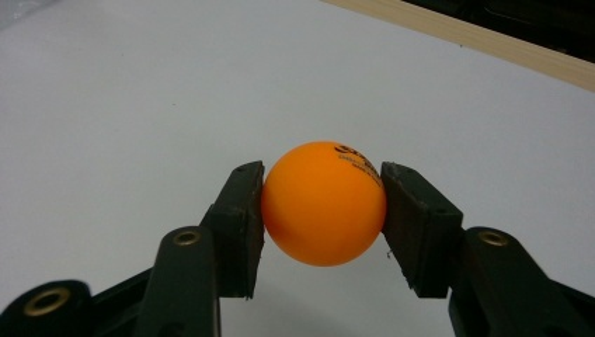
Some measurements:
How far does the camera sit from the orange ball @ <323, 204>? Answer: about 7.8 cm
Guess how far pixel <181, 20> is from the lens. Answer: about 29.6 cm
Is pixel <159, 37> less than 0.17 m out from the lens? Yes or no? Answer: no
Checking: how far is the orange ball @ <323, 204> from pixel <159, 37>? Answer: about 27.5 cm
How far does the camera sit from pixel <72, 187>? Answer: about 19.2 cm
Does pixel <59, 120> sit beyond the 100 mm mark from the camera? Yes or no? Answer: yes
